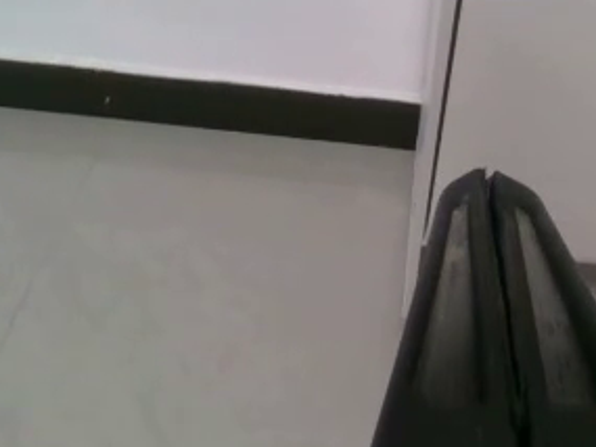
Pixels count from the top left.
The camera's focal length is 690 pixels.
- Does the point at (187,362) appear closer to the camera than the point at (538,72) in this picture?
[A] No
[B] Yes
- [A] No
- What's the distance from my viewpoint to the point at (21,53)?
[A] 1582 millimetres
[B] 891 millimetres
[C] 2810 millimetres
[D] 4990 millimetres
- [B] 891 millimetres
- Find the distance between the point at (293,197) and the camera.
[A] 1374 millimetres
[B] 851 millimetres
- [B] 851 millimetres
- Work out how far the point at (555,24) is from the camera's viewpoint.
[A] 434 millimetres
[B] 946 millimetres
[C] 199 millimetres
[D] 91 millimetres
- [A] 434 millimetres
